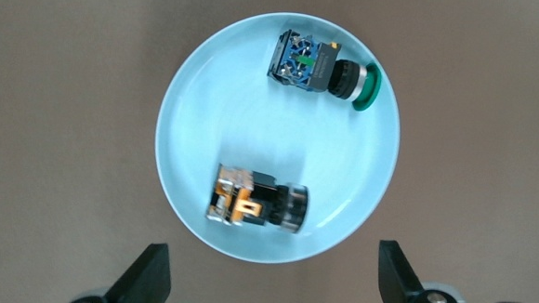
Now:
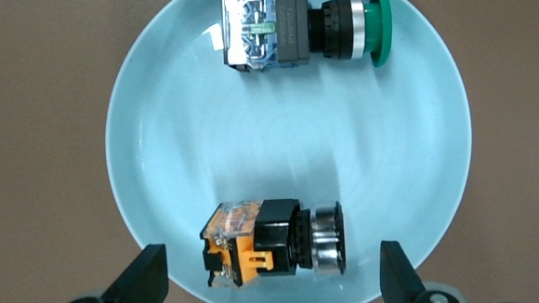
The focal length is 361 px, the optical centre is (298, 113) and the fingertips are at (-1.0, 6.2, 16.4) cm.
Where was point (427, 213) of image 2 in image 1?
[350, 211]
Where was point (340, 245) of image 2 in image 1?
[303, 215]
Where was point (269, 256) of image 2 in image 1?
[258, 207]
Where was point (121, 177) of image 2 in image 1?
[164, 118]
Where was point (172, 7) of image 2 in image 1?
[248, 21]
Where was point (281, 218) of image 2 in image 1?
[270, 185]
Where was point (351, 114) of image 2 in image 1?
[326, 134]
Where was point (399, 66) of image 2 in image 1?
[364, 115]
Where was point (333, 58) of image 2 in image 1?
[334, 95]
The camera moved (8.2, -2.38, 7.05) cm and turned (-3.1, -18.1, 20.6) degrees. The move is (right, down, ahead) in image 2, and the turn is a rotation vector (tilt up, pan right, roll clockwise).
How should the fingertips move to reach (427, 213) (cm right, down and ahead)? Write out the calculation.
Same point in image 1: (350, 211)
Lens distortion: small
With the camera's turn undone = (350, 211) rotated by (3.1, 18.1, -20.6) degrees = (505, 152)
Shift in x = 505 - 427 = 78 px
Pixels from centre = 505 - 298 = 207 px
Depth = (focal length * move right - pixels from centre * move ahead) / shift = (361 * 8.2 - 207 * 7.05) / 78 = (2960.2 - 1459.35) / 78 = 1500.85 / 78 = 19.2 cm
Right of the camera = (x - centre x) * depth / focal length = (427 - 298) * 19.2 / 361 = 6.9 cm
Down from the camera = (y - centre y) * depth / focal length = (213 - 113) * 19.2 / 361 = 5.3 cm
From the fingertips = (right, down, depth) - fingertips = (6.9, 5.3, 19.2) - (-1.0, 6.2, 16.4) = (7.9, -0.9, 2.8) cm
Between the fingers? no
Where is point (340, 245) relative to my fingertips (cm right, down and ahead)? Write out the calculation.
Same point in image 1: (303, 215)
Lens distortion: small
With the camera's turn undone = (303, 215) rotated by (3.1, 18.1, -20.6) degrees = (453, 171)
Shift in x = 453 - 340 = 113 px
Pixels from centre = 453 - 298 = 155 px
Depth = (focal length * move right - pixels from centre * move ahead) / shift = (361 * 8.2 - 155 * 7.05) / 113 = (2960.2 - 1092.75) / 113 = 1867.45 / 113 = 16.5 cm
Right of the camera = (x - centre x) * depth / focal length = (340 - 298) * 16.5 / 361 = 1.9 cm
Down from the camera = (y - centre y) * depth / focal length = (245 - 113) * 16.5 / 361 = 6.0 cm
From the fingertips = (right, down, depth) - fingertips = (1.9, 6.0, 16.5) - (-1.0, 6.2, 16.4) = (2.9, -0.2, 0.1) cm
Between the fingers? maybe
